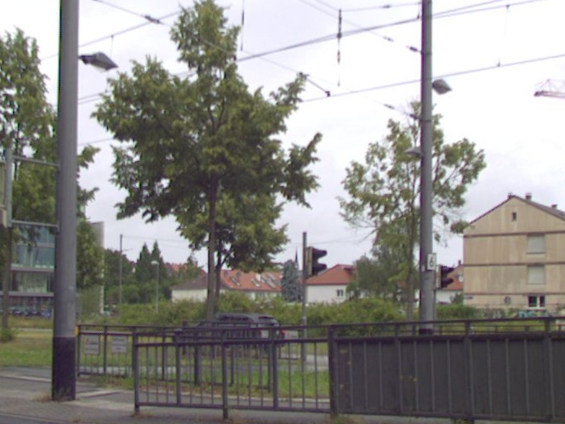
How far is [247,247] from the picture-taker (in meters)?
38.3

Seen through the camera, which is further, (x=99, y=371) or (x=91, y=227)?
(x=91, y=227)

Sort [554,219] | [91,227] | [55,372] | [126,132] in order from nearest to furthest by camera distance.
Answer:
[55,372]
[126,132]
[91,227]
[554,219]

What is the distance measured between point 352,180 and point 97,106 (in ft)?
47.6

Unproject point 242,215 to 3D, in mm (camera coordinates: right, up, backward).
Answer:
(-1821, -156, -37987)

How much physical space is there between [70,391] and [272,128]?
13.4 metres

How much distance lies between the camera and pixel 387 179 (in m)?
34.0

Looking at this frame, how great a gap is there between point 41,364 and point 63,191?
364 centimetres

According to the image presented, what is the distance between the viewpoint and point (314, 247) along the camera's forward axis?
23753 mm

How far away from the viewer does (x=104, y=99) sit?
24.5 metres

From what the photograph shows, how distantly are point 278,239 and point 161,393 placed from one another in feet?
105

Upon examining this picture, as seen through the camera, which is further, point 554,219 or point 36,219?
point 554,219

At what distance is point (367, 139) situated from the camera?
36.0 metres

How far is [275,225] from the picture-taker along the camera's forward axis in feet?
131

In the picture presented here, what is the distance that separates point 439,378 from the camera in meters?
7.88

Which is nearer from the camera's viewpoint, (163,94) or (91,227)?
(163,94)

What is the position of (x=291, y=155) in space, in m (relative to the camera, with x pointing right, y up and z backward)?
(0.19, 1.56, -25.12)

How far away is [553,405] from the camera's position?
746 centimetres

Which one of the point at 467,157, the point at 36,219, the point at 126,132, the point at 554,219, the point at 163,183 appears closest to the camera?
the point at 126,132

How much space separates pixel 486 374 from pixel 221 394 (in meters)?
3.19

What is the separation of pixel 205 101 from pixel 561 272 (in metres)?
64.3

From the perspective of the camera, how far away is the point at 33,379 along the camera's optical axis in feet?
39.9

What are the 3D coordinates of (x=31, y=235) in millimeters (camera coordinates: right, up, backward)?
(-9123, -817, -30893)
